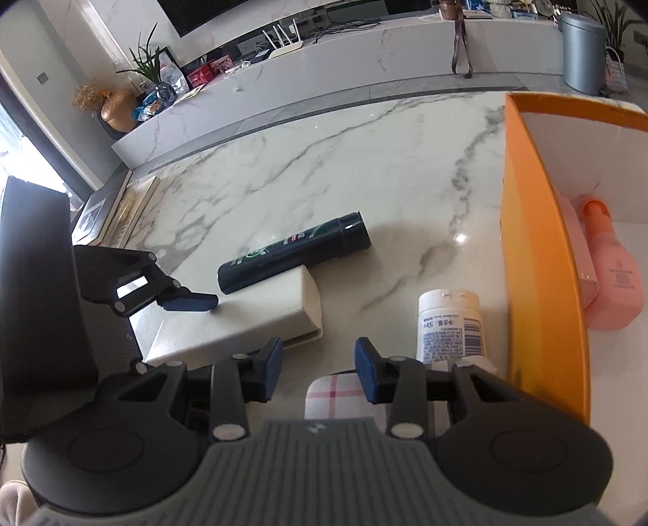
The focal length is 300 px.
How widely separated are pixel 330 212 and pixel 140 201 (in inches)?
15.84

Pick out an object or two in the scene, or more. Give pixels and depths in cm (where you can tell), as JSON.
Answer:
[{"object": "pink bottle", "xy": [616, 275]}, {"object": "small white bottle", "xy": [448, 324], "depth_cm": 16.3}, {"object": "open orange box", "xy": [531, 259], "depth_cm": 12.5}, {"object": "white box", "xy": [251, 312], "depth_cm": 20.3}]

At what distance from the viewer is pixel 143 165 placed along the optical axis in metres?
1.999

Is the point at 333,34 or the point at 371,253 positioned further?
the point at 333,34

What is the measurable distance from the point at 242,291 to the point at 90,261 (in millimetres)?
125

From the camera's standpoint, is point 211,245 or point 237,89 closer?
point 211,245

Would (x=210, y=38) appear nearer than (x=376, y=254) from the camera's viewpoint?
No

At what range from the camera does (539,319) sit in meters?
0.104

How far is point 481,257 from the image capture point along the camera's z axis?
21.0cm

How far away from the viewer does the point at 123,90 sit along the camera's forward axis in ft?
5.171

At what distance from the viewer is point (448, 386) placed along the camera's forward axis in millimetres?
83

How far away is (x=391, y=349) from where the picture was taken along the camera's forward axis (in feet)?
0.651

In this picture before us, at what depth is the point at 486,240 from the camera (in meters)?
0.216

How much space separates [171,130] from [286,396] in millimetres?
2110

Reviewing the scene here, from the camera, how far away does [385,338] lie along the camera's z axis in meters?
0.204

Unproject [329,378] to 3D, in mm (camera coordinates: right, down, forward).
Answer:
(5, 58, 158)

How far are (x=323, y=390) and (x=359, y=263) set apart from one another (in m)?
0.122

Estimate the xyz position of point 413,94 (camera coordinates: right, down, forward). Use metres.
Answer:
(0.429, -0.811, 1.165)
